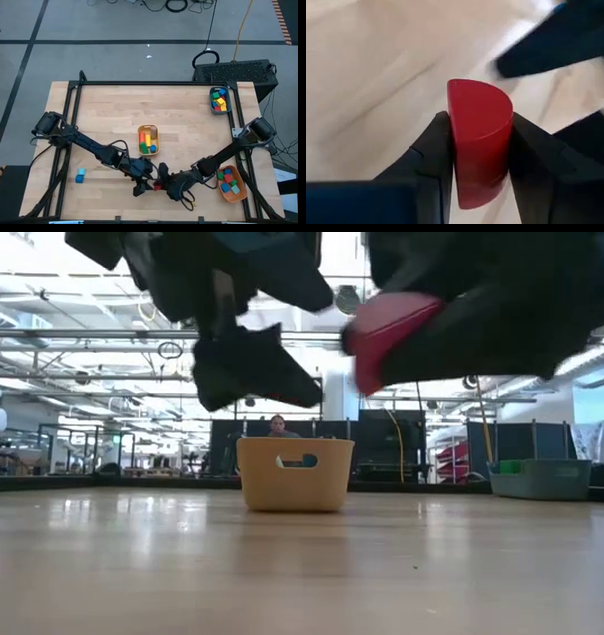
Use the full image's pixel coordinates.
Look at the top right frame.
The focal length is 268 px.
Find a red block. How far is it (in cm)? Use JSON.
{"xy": [477, 140], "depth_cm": 7.7}
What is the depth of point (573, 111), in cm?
34.1
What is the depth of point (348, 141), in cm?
14.9
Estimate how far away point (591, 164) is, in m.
0.065
